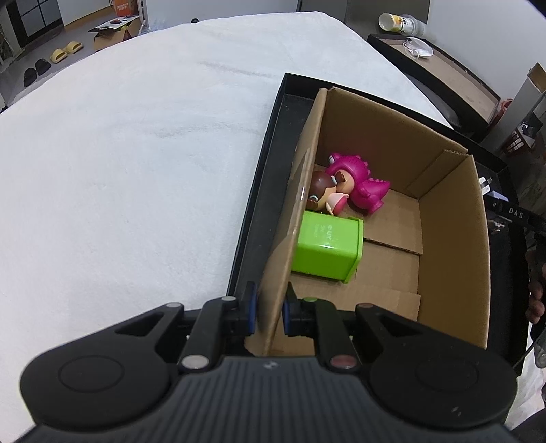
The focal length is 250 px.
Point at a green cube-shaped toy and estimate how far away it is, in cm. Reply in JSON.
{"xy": [330, 242], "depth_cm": 17.9}
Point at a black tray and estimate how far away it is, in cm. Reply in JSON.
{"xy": [298, 91], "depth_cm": 30.7}
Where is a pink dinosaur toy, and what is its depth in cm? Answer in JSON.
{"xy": [351, 172], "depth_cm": 22.0}
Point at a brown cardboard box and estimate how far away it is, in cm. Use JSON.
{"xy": [423, 268], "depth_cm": 22.3}
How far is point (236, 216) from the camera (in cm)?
23.9
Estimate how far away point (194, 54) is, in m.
0.346
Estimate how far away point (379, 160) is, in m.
0.228
